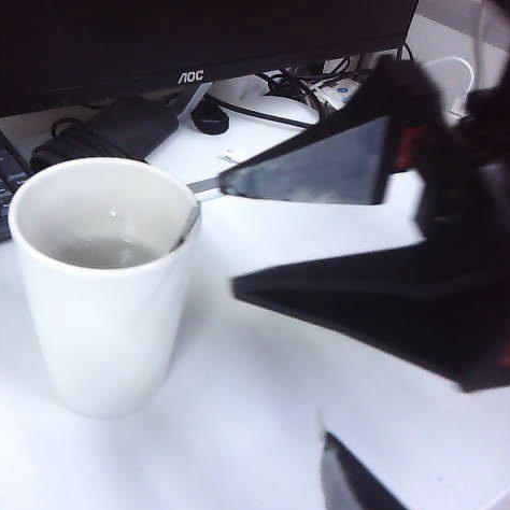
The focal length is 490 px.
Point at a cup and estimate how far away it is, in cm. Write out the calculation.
Pixel: (96, 223)
Edges: (89, 158), (148, 397)
Apparent size = √((148 - 89)² + (397 - 158)²) = 246 px
Real size ≈ 13.3 cm
Distance from the camera = focal length × real size / apparent size = 490 × 13.3 / 246 = 26.5 cm
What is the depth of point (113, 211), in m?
0.256
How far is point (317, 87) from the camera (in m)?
0.652
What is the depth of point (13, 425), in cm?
26.4
